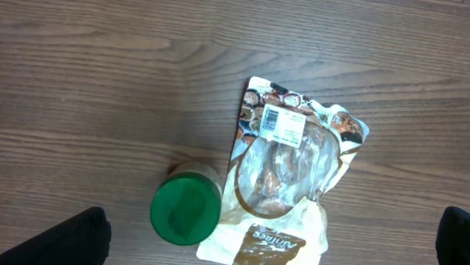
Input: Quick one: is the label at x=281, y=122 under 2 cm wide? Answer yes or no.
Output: No
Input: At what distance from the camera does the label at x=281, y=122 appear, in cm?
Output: 34.0 cm
